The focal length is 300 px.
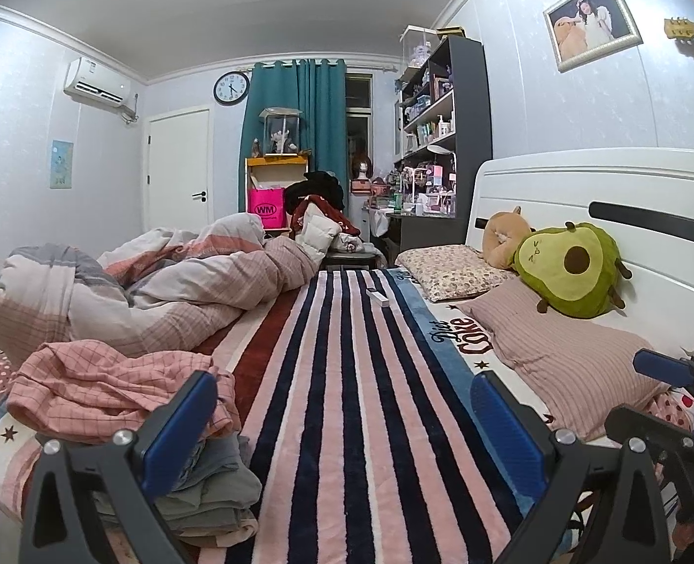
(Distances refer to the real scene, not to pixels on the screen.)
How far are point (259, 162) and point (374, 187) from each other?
47.36 inches

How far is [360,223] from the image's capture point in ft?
10.561

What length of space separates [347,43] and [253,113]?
1.249 m

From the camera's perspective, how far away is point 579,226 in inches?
27.83

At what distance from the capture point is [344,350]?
0.765m

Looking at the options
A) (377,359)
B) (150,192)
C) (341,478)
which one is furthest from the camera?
(150,192)

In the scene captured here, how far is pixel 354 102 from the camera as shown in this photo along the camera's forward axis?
9.650 feet

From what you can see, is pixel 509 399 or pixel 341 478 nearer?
pixel 509 399

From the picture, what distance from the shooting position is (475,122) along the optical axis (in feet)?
4.996

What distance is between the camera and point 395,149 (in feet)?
9.925

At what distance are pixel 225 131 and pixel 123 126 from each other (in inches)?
48.15

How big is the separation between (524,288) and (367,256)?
4.769 ft

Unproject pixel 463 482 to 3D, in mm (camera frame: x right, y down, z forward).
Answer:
(167, 285, 338)

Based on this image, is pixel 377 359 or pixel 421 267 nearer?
pixel 377 359

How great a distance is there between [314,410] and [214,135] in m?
3.280

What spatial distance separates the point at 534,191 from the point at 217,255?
1.264 meters

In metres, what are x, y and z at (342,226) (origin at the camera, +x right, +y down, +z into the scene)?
(-0.037, -0.422, 2.258)

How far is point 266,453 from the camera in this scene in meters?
0.400

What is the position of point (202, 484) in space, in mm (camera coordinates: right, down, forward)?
(-154, 215, 240)

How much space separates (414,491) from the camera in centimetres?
33.2

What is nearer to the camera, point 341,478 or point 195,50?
point 341,478

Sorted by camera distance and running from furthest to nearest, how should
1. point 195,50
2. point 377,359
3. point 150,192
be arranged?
point 150,192 > point 195,50 > point 377,359

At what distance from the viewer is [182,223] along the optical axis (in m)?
3.029
